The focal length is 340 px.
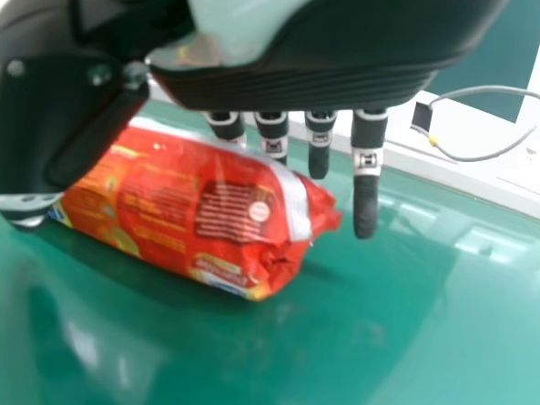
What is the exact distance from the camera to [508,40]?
0.344m

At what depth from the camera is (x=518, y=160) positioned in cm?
34.8

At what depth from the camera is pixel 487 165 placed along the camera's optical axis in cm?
34.7

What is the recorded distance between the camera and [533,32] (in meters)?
0.326

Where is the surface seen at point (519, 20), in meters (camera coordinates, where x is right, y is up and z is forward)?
(0.316, 0.235, 0.328)

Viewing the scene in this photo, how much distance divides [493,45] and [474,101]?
8.0 cm

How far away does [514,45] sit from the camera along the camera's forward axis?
1.126ft

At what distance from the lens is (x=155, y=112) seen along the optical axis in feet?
1.276

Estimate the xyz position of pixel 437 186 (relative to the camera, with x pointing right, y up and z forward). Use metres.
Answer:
(0.181, 0.018, 0.344)

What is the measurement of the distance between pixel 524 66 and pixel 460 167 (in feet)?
0.589

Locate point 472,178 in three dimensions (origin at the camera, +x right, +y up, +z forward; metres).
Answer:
(0.225, 0.026, 0.343)

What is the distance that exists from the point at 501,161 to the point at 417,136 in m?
0.111

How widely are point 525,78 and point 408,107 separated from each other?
17.7 cm

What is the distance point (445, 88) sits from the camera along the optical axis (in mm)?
394

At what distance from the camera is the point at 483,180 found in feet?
1.119

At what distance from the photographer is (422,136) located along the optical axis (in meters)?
0.359
